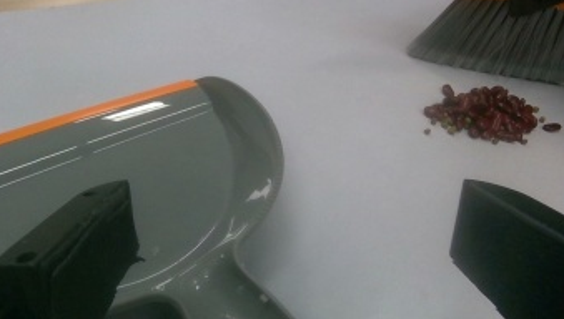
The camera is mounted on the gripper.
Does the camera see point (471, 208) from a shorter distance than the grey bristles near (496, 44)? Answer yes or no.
Yes
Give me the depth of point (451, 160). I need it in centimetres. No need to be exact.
24 cm
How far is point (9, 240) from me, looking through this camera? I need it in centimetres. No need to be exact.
15 cm
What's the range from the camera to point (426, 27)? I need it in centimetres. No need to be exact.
37 cm
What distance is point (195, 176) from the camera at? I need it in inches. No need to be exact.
8 in
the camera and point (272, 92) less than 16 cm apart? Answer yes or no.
No
